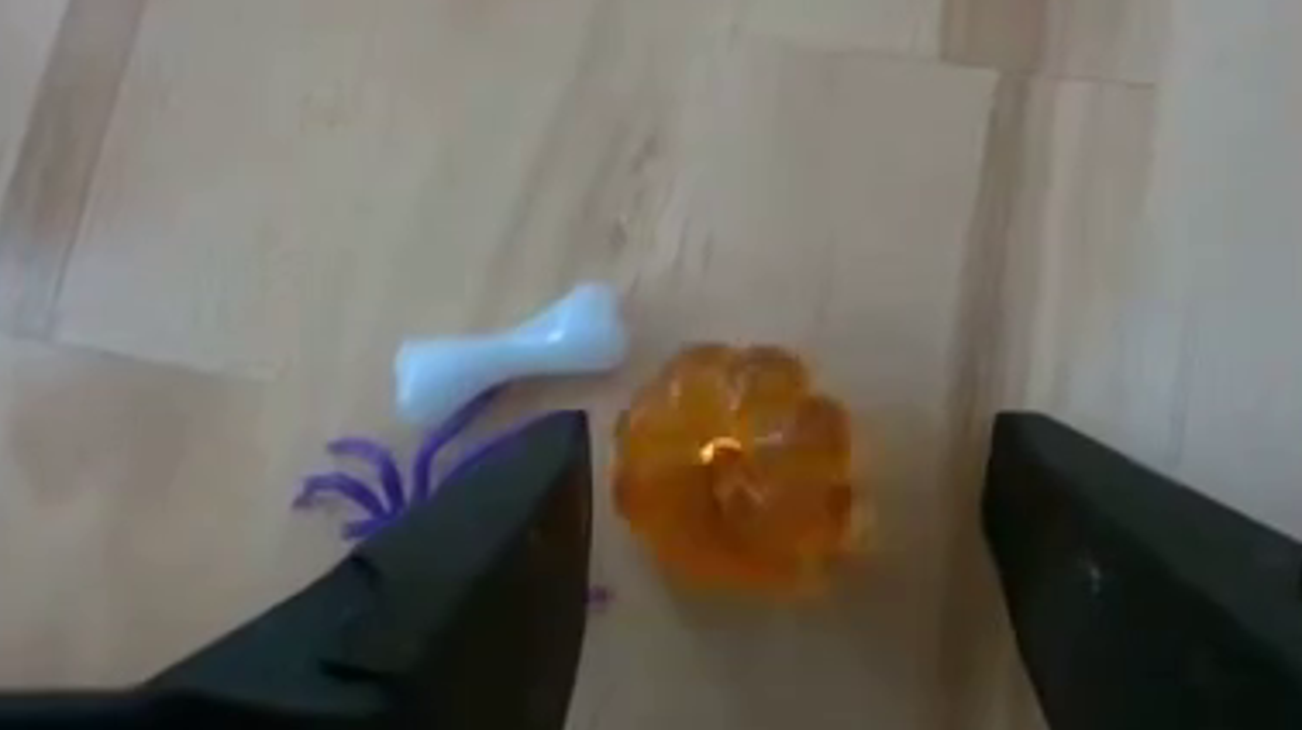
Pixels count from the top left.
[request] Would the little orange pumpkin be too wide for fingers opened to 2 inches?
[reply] no
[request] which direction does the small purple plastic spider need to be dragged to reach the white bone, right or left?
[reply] right
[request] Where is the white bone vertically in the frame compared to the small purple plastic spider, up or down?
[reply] up
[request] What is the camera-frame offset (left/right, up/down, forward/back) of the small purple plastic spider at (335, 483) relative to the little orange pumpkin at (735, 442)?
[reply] 1.6 inches to the left; 0.3 inches down; 0.7 inches forward
